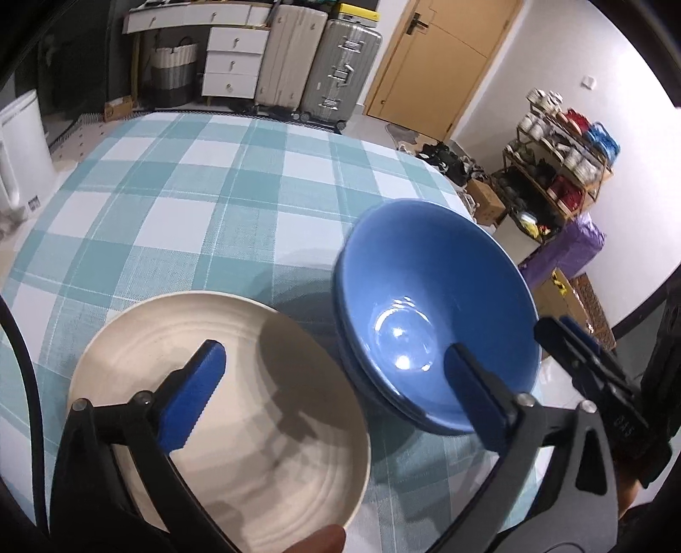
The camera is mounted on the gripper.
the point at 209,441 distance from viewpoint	13.3 cm
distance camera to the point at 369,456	13.4 cm
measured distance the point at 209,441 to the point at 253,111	172.1 cm
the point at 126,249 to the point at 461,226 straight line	31.3 cm
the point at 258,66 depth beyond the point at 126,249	97.7 cm
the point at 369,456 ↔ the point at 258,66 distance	173.4 cm
